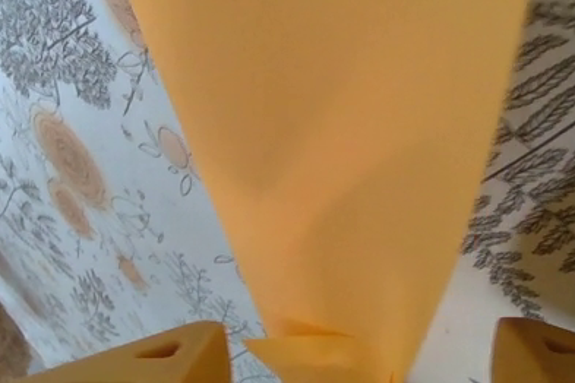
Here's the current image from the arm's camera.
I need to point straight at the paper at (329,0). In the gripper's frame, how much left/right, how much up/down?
0.5 centimeters left, then 5.3 centimeters up
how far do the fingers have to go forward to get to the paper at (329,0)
1.4 centimeters
